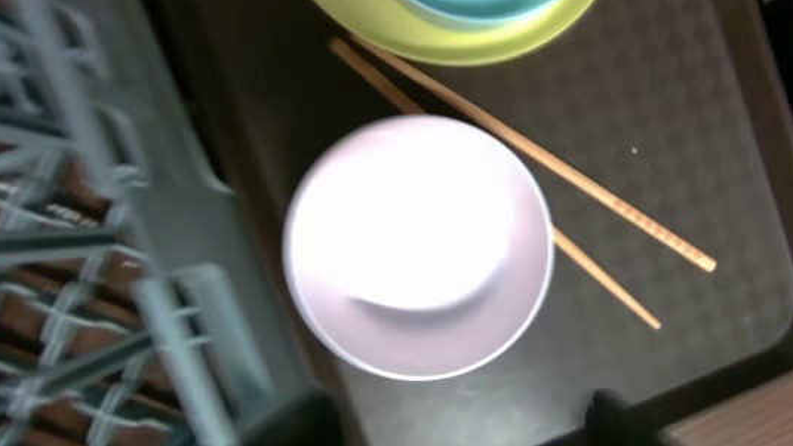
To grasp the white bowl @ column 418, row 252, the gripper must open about 4.7 inches.
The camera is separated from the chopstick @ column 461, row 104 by 10.3 inches.
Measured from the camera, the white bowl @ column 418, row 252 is 10.3 inches away.
